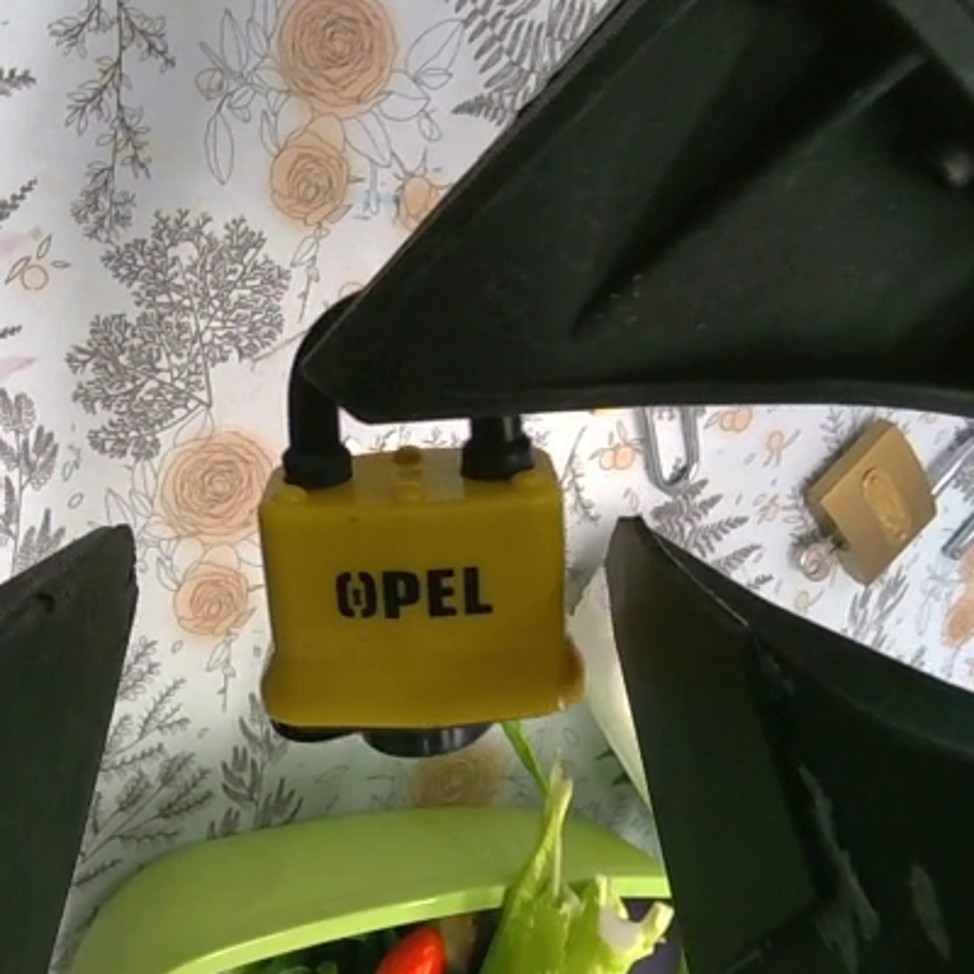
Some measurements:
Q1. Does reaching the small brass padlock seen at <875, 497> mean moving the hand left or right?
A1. right

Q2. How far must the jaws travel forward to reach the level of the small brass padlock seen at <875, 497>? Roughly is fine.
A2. 0.17 meters

